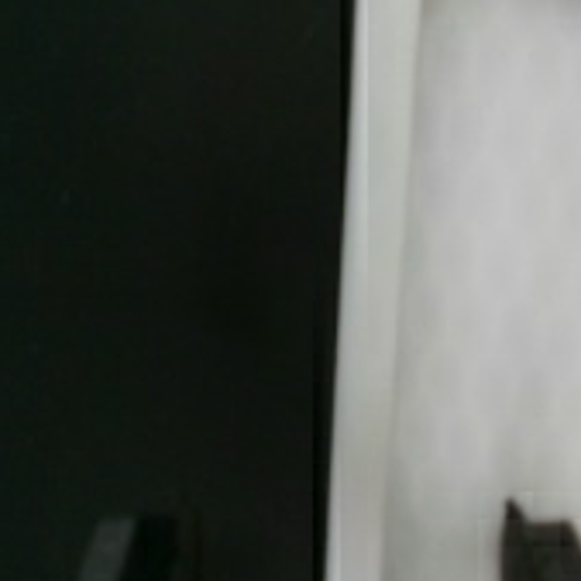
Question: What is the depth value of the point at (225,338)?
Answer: Depth: 9.6cm.

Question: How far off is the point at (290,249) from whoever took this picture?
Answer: It's 9.2cm away.

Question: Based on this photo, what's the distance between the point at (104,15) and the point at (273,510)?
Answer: Close to 5.6cm.

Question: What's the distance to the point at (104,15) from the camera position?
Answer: About 9.3cm.

